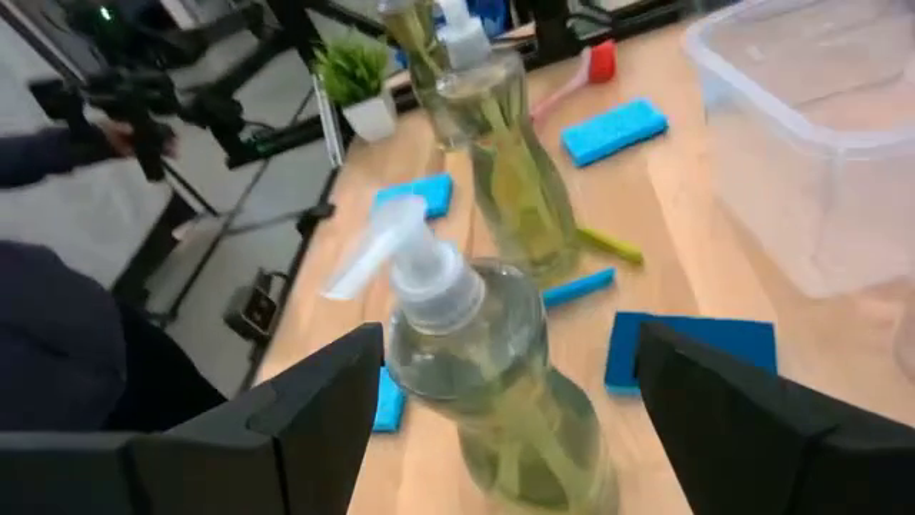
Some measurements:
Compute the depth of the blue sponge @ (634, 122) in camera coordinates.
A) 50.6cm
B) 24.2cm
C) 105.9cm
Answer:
A)
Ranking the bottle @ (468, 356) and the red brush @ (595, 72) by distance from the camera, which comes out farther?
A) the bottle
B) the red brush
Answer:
B)
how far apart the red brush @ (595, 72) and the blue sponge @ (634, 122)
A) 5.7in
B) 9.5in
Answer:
A)
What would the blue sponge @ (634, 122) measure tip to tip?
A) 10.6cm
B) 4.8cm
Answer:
A)
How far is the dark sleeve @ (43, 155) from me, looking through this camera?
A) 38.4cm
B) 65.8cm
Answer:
B)
